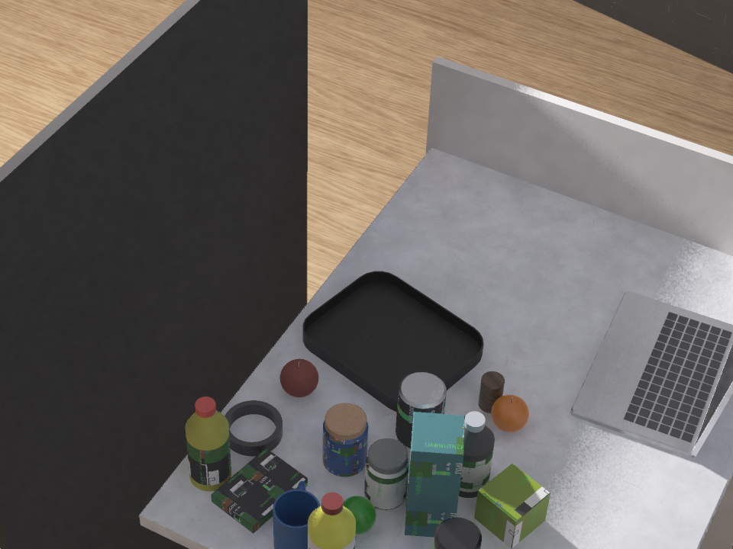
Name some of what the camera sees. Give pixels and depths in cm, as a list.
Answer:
- bottle [331,524]: 204.4 cm
- mug [292,518]: 219.9 cm

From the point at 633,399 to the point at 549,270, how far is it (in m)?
0.326

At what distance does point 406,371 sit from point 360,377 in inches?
3.41

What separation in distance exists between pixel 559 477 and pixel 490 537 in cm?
16.2

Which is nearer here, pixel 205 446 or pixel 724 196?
pixel 205 446

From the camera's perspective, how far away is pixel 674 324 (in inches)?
99.11

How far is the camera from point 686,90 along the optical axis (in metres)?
4.495

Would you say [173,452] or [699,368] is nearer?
[699,368]

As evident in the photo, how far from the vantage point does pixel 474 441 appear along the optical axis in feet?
7.165

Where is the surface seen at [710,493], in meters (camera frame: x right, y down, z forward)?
(0.530, 0.338, 2.280)

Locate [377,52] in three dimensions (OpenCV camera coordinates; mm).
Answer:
(34, -688, 4585)

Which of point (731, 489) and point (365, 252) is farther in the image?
point (731, 489)

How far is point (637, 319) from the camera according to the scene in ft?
8.280

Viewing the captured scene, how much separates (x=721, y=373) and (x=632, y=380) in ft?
0.495

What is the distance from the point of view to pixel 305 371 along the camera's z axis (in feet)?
7.743

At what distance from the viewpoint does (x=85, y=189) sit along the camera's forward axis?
2306 mm

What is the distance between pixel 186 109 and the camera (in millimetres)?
2513

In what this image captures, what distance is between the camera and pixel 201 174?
2.651 m
